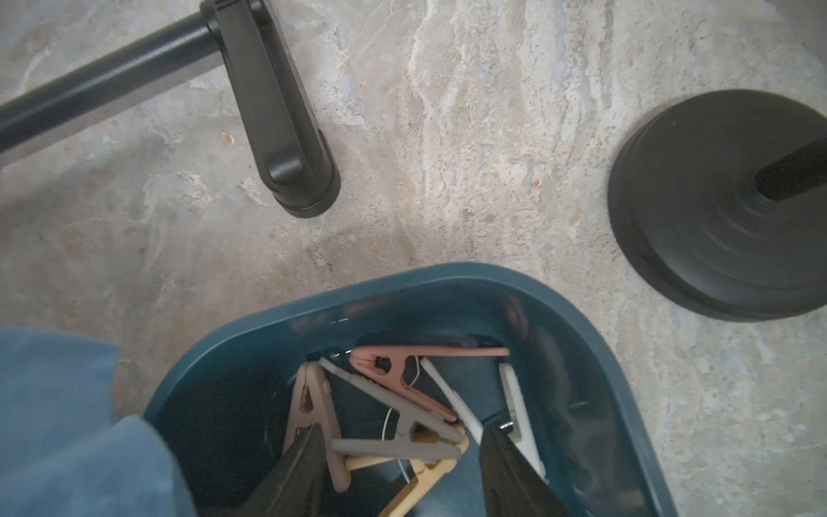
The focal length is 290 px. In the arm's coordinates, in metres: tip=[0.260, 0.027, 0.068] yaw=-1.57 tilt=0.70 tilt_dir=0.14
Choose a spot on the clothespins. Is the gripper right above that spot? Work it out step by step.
Clothespins: at (403, 403)
Where the gripper would land: (412, 413)
Gap right in the image: about -0.004 m
Gap up in the image: about 0.003 m
Image right, in the arm's axes = (cos(yaw), sin(yaw)) = (cos(-1.57), sin(-1.57)) = (0.001, -1.000)
Image up, in the arm's axes = (-sin(yaw), cos(yaw)) = (1.000, 0.001)
Move = gap right * image right + gap up * image up = -0.004 * (0.001, -1.000) + 0.003 * (1.000, 0.001) = (0.003, 0.004) m
Target = tip + move = (0.260, 0.027) + (0.003, 0.004) = (0.263, 0.031) m
Distance to move = sqrt(0.003^2 + 0.004^2) = 0.005 m
Lined up (within 0.02 m)? 0.005 < 0.02, so yes
